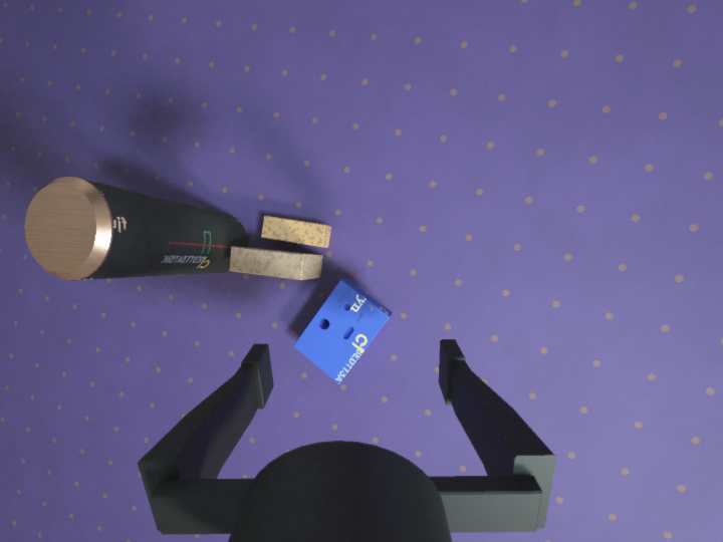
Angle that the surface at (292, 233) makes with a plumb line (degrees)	90
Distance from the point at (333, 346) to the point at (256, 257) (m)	0.09
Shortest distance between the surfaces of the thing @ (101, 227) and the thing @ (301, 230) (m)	0.02
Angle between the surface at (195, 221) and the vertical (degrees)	0
